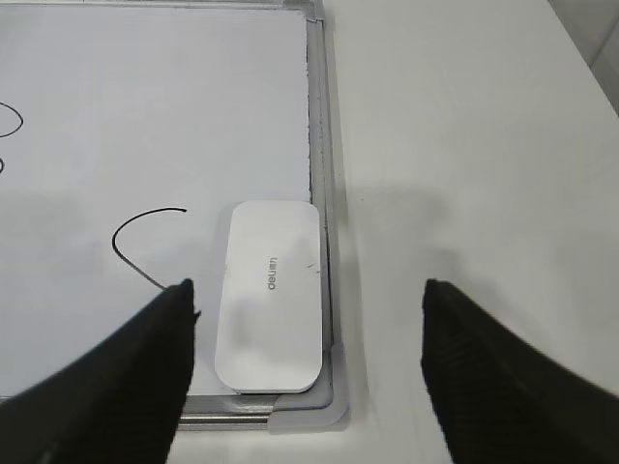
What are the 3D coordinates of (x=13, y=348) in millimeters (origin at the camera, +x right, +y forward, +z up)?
(-186, 299, -84)

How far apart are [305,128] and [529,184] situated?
0.20 metres

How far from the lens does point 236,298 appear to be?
0.29 meters

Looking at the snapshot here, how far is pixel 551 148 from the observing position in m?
0.43

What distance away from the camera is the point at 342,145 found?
41.9 cm

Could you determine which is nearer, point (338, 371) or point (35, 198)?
point (338, 371)

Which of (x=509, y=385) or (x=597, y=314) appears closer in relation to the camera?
(x=509, y=385)

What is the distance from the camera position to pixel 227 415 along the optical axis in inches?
10.82

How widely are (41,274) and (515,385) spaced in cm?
33.5

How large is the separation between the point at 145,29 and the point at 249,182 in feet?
0.79

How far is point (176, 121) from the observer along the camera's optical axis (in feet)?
1.39

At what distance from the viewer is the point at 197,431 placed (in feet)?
0.92

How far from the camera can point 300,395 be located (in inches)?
11.01

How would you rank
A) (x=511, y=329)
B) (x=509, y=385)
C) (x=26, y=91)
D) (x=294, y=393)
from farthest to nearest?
(x=26, y=91) > (x=511, y=329) > (x=294, y=393) > (x=509, y=385)

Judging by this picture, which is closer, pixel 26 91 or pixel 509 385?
pixel 509 385

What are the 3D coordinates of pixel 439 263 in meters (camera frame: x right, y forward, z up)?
(0.096, 0.356, -0.037)

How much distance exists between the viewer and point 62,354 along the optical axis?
0.974ft

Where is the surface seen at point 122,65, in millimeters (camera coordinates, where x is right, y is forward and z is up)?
(-184, 466, 145)

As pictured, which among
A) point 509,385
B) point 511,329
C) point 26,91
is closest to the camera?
point 509,385

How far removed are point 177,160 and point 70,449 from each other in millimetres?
348

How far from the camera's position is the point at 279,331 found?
0.28m

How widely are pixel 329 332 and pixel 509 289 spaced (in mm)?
138

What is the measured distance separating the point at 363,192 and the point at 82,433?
0.34m
